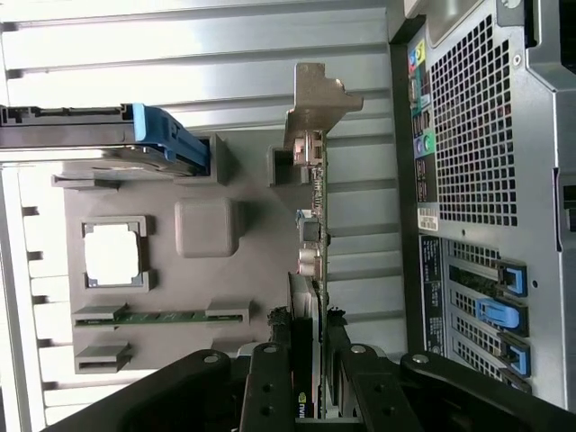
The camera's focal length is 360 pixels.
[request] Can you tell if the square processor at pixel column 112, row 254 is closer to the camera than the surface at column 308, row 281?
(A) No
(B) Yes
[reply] (A)
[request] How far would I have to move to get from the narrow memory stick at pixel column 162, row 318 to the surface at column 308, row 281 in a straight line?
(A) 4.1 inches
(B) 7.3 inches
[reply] (B)
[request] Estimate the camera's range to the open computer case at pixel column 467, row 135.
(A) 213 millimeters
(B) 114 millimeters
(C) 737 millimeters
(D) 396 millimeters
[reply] (A)
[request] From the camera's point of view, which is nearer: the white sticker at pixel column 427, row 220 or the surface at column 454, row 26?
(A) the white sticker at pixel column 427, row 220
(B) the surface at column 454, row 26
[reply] (B)
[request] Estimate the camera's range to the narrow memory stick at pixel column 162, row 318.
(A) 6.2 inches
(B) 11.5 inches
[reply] (B)
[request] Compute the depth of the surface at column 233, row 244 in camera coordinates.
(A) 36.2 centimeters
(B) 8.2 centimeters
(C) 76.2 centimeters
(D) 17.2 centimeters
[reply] (D)
